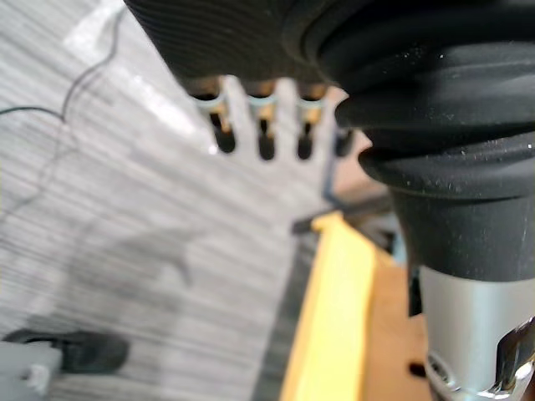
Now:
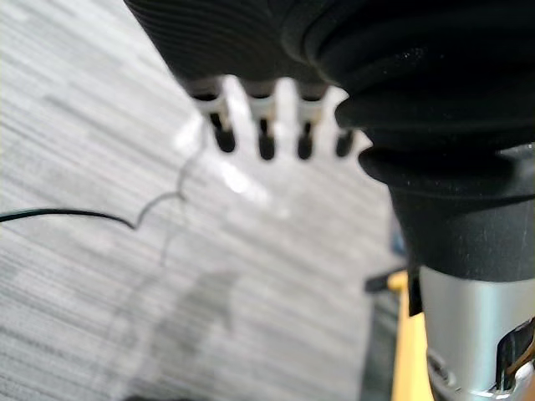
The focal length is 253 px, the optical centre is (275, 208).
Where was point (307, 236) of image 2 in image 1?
[237, 175]
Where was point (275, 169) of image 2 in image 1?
hidden
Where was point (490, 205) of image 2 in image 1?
on the gripper
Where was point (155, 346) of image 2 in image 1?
[42, 280]
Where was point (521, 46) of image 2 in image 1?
on the gripper
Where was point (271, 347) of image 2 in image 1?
[186, 283]
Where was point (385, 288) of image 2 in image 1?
[310, 229]
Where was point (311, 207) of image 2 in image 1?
[244, 145]
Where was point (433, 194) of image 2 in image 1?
on the gripper
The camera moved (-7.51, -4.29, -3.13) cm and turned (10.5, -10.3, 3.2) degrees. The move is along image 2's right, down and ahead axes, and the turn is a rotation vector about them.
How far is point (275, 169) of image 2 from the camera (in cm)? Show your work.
Match in image 1: hidden, so can't triangulate
Estimated depth ≈ 82.1 cm
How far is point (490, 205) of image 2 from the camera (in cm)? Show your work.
Match in image 1: it moves with the camera, so can't triangulate
Estimated depth ≈ 6.1 cm
